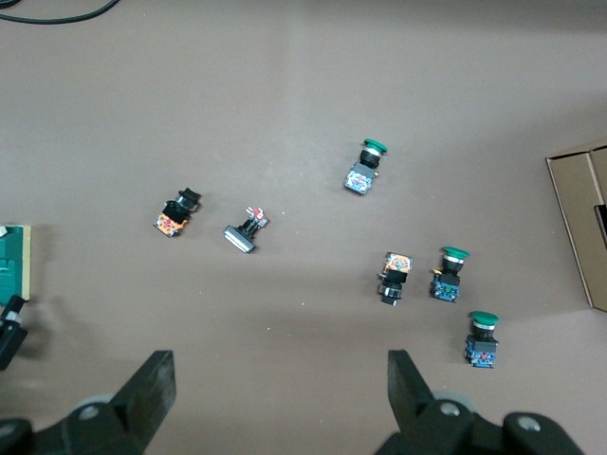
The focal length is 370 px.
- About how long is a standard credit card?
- A standard credit card is about 8.6 centimetres long.
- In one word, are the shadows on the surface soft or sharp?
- Soft
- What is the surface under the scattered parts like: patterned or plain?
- Plain, with faint smudges
- Would pixel column 563, row 320 be more than 0.98 metres from the camera in this shot?
- no
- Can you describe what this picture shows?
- Several small switch or button parts, some with green caps, lie scattered on a plain grey-beige surface, with dark gripper fingers at the bottom and a cardboard box at the right edge.
